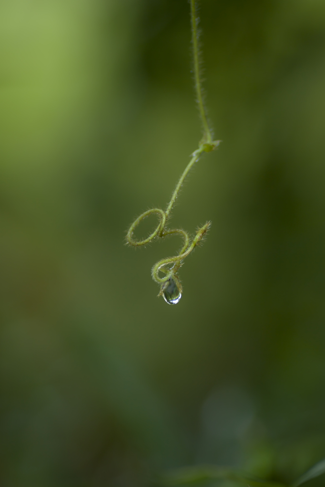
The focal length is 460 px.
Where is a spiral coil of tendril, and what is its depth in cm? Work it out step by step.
Location: (162, 231)
Endpoints: (160, 294), (202, 143)
Span in the image = sqrt((202 - 160)^2 + (294 - 143)^2) = 157 px
Physical span ≈ 3.1 cm
Depth = focal length * physical span / span in the image = 460 * 3.1 / 157 = 9.1 cm
